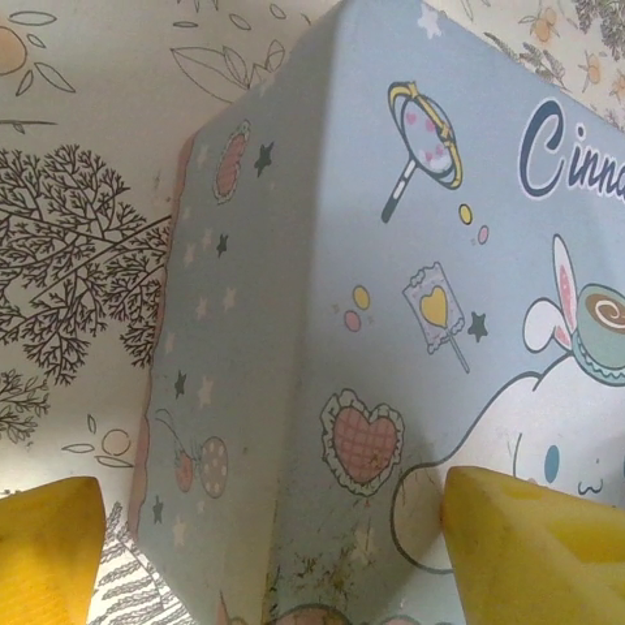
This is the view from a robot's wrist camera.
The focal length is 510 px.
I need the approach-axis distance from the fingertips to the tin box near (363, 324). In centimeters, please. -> 0.9
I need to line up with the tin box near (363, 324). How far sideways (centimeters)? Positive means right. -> +1.6
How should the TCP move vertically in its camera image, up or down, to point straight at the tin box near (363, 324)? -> up
